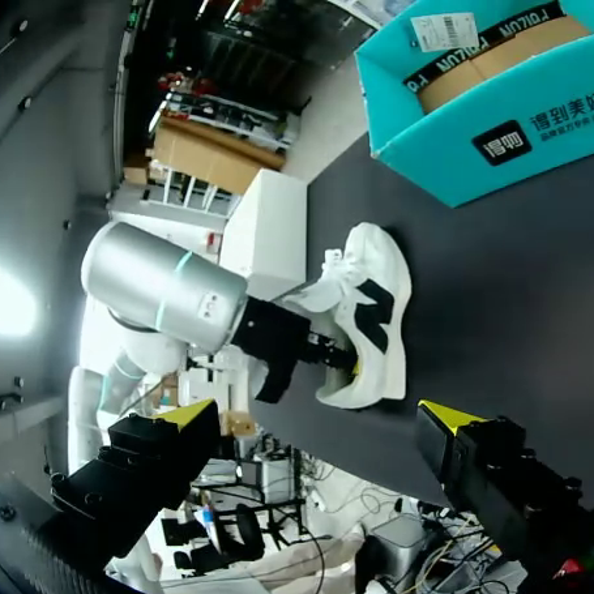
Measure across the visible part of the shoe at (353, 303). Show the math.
Physical size ≈ 23.1 cm
Endpoints: (336, 249), (383, 397)
Size in the image = √((383 - 336)² + (397 - 249)²) = 155 px
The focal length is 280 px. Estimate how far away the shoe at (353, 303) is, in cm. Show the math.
Distance = focal length · physical size / size in the image = 280 · 23.1 / 155 = 41.7 cm
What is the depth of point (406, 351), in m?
0.386
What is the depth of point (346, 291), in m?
0.379
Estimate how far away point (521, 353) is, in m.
0.241
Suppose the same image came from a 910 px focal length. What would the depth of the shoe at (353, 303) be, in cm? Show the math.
Distance = focal length · physical size / size in the image = 910 · 23.1 / 155 = 135.6 cm
